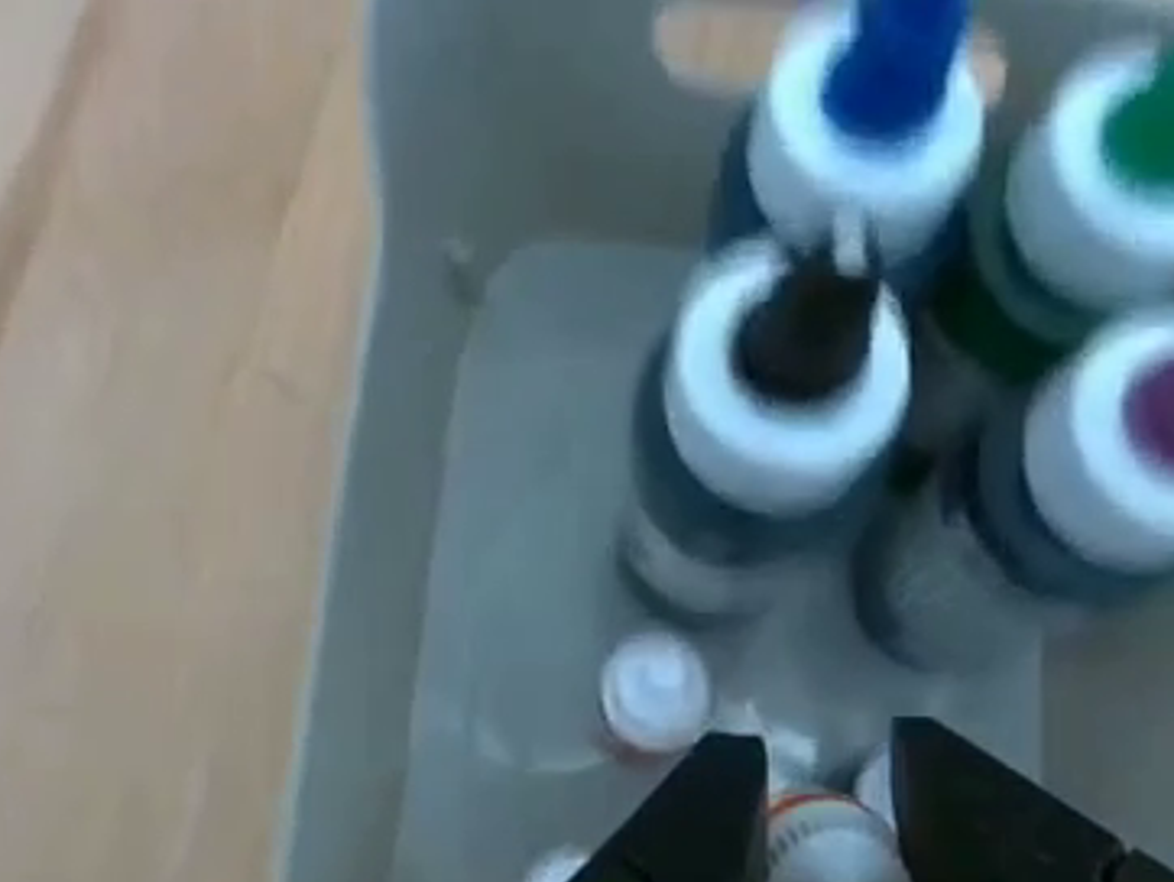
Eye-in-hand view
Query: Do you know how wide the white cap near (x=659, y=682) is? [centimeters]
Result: 1.8 centimeters
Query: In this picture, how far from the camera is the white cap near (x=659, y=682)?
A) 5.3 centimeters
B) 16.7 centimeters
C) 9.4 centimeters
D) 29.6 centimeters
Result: B
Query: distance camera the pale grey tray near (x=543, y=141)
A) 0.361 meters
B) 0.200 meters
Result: B
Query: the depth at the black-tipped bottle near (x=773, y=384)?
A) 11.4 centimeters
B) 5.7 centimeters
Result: A
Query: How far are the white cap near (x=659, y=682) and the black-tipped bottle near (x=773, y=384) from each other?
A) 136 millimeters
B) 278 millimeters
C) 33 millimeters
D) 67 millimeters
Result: D
